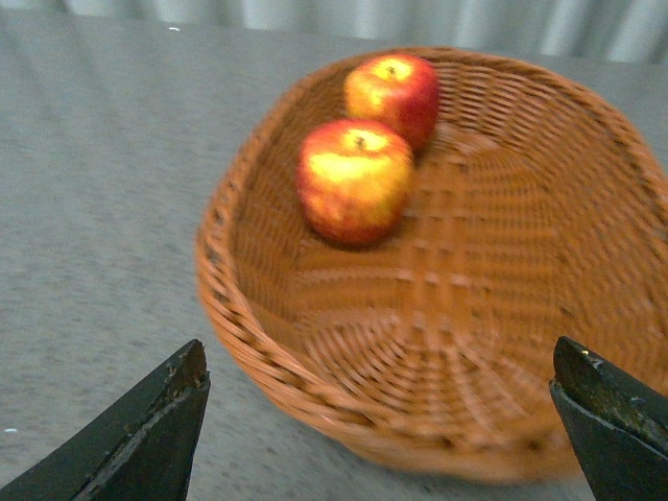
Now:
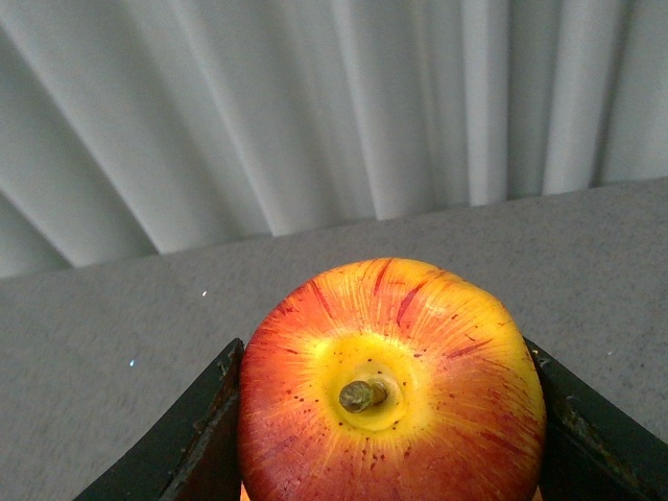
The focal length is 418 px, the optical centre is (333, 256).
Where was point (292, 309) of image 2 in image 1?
moved
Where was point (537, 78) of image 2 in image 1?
out of view
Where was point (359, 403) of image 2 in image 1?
moved
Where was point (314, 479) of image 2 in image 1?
moved
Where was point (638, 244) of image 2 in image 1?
out of view
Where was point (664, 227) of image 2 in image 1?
out of view
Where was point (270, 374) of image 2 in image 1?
moved
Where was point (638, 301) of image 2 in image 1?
out of view
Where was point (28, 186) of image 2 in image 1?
out of view
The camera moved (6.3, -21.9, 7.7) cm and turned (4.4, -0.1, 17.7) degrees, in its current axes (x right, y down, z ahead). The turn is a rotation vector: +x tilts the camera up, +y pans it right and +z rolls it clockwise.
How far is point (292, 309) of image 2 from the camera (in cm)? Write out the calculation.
Same point in image 1: it moved, so can't triangulate
Depth by eye: about 8.9 cm
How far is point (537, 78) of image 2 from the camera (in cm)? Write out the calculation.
Same point in image 1: out of view, so can't triangulate
Depth by eye: about 40.1 cm
